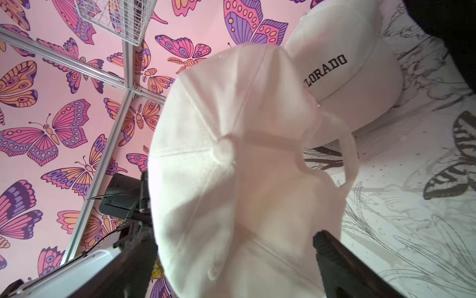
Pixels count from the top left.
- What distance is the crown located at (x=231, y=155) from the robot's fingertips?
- The crown located at (x=231, y=155) is 47 mm away.
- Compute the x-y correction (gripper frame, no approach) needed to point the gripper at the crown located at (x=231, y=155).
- Move the gripper 2 mm to the left and 44 mm up.
